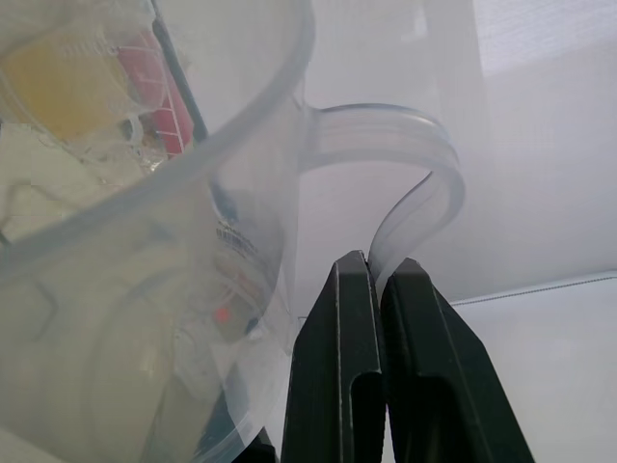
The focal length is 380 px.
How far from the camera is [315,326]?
70mm

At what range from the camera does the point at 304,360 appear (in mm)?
64

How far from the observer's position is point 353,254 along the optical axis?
3.40 inches

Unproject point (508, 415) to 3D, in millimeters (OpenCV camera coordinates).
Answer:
(32, 29, 60)

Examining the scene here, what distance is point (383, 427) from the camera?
0.07 m

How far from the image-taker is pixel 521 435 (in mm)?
58

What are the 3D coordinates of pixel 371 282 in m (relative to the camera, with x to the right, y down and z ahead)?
(0.014, 0.010, 0.078)

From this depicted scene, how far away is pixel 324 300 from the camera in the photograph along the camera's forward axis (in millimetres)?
75

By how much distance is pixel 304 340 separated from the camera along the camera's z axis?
2.67 inches

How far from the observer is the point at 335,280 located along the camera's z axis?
78 mm

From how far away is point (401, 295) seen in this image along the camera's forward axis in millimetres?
73
